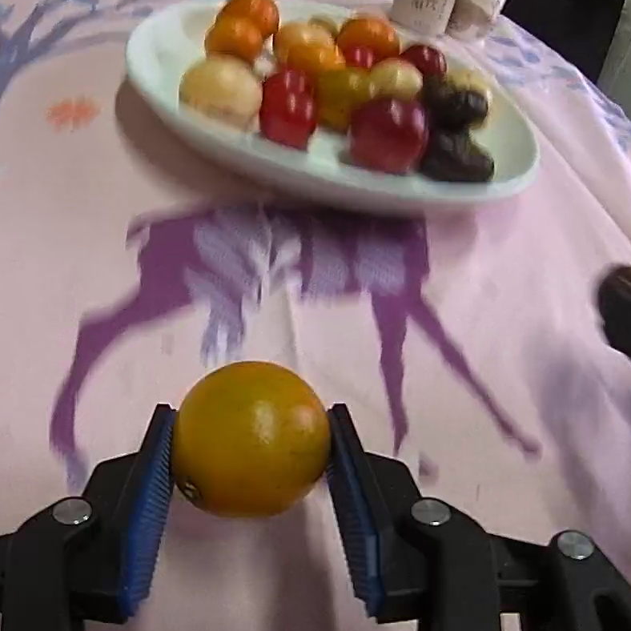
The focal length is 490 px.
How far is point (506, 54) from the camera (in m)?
0.47
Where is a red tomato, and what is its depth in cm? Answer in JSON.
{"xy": [387, 130], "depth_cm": 21.7}
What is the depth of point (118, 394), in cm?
15.7
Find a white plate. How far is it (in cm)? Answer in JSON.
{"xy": [165, 43], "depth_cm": 27.9}
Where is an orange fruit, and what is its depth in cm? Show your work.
Pixel: (249, 437)
Edge pixels: (172, 438), (329, 438)
Size in the image = 329 - 172 = 157 px
Real size: about 3.5 cm
Distance from the camera = focal length * real size / size in the image = 490 * 3.5 / 157 = 10.9 cm
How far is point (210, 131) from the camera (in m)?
0.20
